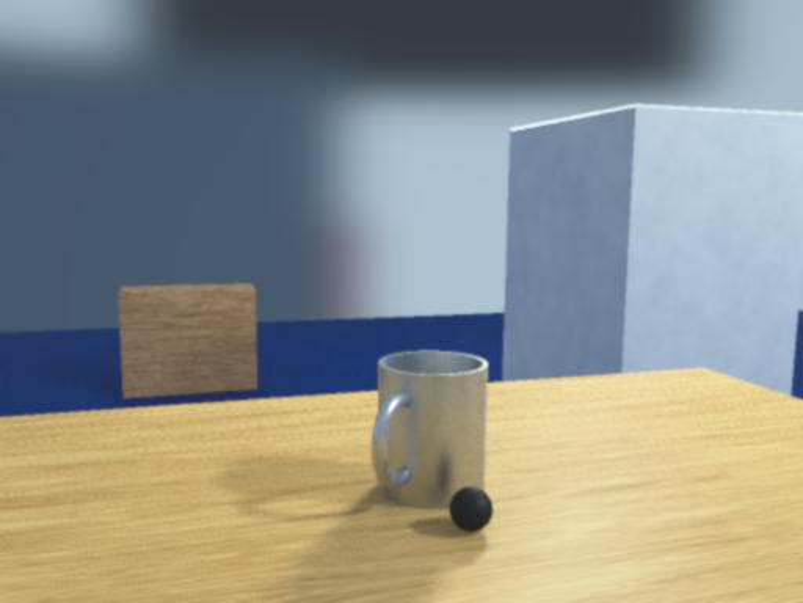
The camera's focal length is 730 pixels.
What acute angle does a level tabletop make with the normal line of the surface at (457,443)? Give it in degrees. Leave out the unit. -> 0
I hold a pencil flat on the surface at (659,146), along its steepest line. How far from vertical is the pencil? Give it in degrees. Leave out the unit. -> 0
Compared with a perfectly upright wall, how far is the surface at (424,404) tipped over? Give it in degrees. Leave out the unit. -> 0
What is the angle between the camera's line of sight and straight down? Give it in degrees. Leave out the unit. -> 82
